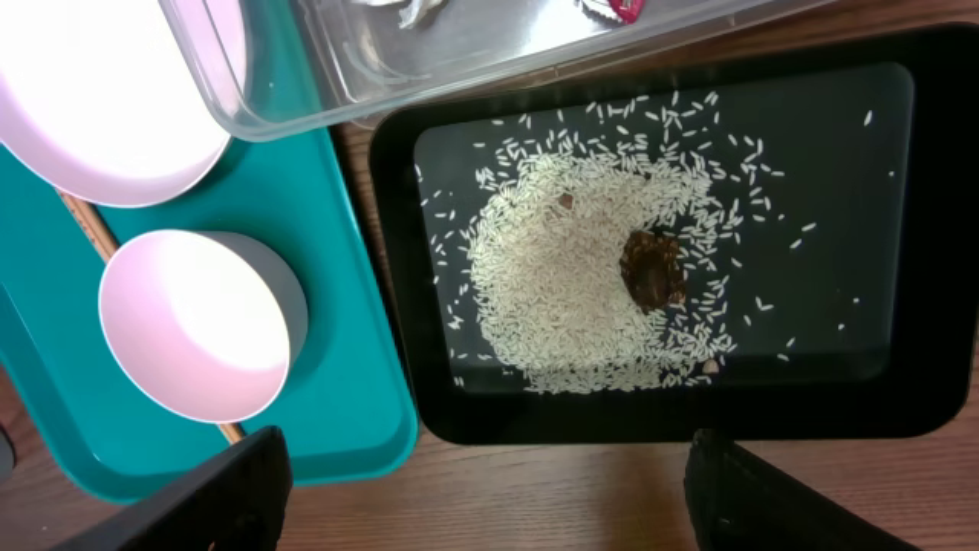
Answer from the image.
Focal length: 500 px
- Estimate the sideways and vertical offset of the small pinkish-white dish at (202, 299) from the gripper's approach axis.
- left: 18.4 cm; down: 7.6 cm
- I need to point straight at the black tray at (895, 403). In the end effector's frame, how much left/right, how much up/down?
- right: 21.4 cm; down: 9.8 cm
